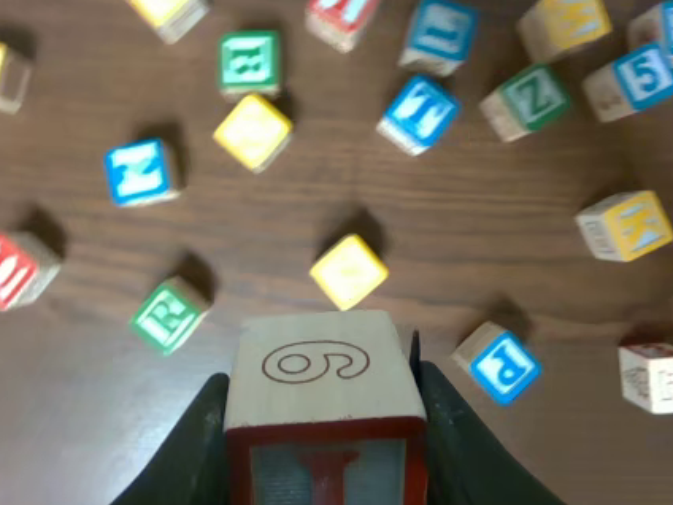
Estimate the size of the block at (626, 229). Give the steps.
True span ≈ 3.6 cm
Opposite edges: (610, 196), (640, 256)
Apparent span = √((640 - 610)² + (256 - 196)²) = 67 px
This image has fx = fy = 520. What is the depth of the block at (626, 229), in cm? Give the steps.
Distance from the camera = focal length · true span / apparent span = 520 · 3.6 / 67 = 27.9 cm
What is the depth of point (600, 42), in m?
0.308
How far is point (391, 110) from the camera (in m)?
0.276
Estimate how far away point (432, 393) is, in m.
0.080
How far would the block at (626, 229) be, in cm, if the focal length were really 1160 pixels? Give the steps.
Distance from the camera = focal length · true span / apparent span = 1160 · 3.6 / 67 = 62.3 cm
